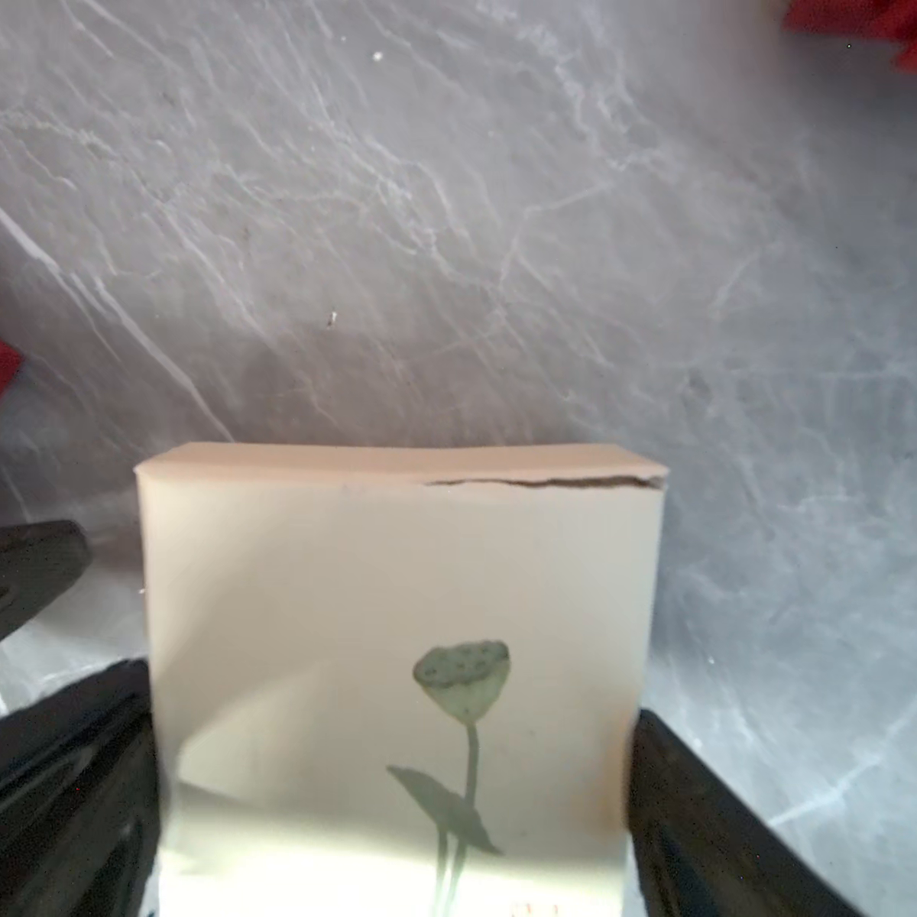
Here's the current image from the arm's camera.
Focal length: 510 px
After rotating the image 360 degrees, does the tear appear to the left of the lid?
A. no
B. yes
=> A
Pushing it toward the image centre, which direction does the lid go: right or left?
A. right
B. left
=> A
